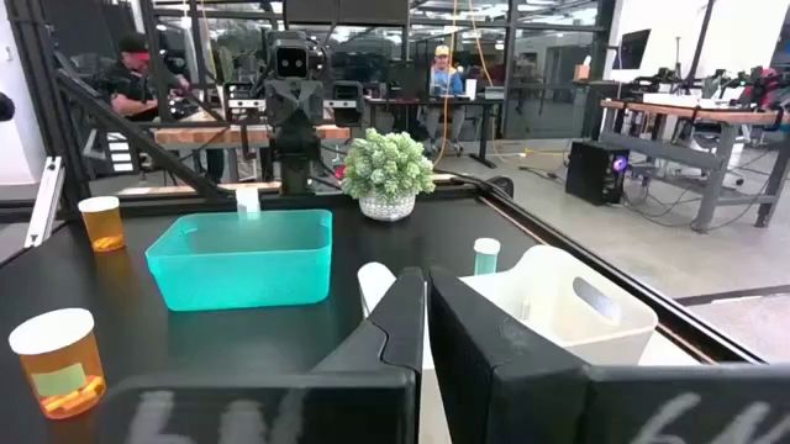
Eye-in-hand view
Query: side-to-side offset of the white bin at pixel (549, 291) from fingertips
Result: right by 0.14 m
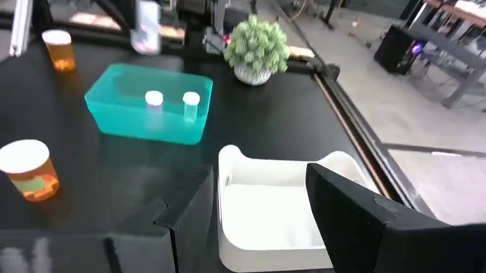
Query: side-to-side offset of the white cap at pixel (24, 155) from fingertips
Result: left by 0.26 m
